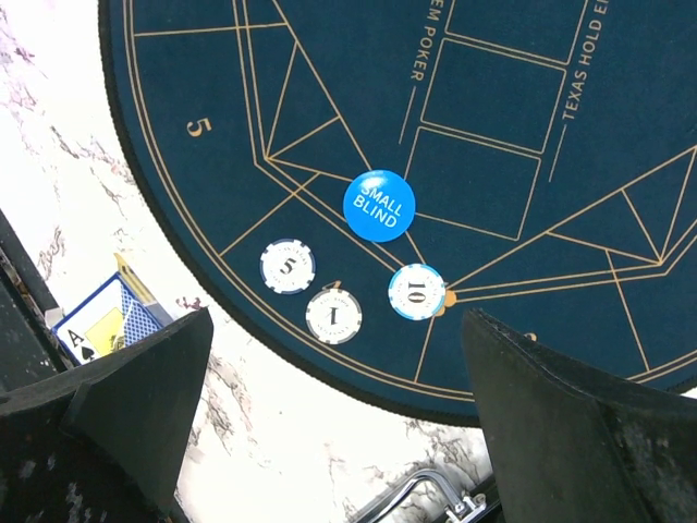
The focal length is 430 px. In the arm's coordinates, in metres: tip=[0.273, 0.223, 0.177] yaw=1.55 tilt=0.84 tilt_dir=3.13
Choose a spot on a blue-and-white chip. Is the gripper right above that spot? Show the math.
Blue-and-white chip: pixel (417, 286)
Going straight down, the gripper lands at: (347, 286)
Error right in the picture: about 0.049 m
Error up in the picture: about 0.000 m
Picture right, in the arm's axes = (cos(yaw), sin(yaw)) = (cos(1.55), sin(1.55)) = (0.021, 1.000)
Picture up, in the arm's axes = (-sin(yaw), cos(yaw)) = (-1.000, 0.021)
Move = error right * picture right + error up * picture up = 0.049 * (0.021, 1.000) + 0.000 * (-1.000, 0.021) = (0.001, 0.049) m
New position = tip + move = (0.273, 0.223) + (0.001, 0.049) = (0.274, 0.272) m
Length of the move = sqrt(0.001^2 + 0.049^2) = 0.049 m
Lined up (within 0.02 m)? 0.049 >= 0.02, so no
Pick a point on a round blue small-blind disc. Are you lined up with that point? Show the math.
Round blue small-blind disc: pixel (378, 198)
Going straight down, the gripper lands at: (347, 286)
Error right in the picture: about 0.022 m
Error up in the picture: about 0.061 m
Picture right, in the arm's axes = (cos(yaw), sin(yaw)) = (cos(1.55), sin(1.55)) = (0.021, 1.000)
Picture up, in the arm's axes = (-sin(yaw), cos(yaw)) = (-1.000, 0.021)
Move = error right * picture right + error up * picture up = 0.022 * (0.021, 1.000) + 0.061 * (-1.000, 0.021) = (-0.061, 0.023) m
New position = tip + move = (0.273, 0.223) + (-0.061, 0.023) = (0.212, 0.246) m
Length of the move = sqrt((-0.061)^2 + 0.023^2) = 0.065 m
Lined up (within 0.02 m)? 0.065 >= 0.02, so no
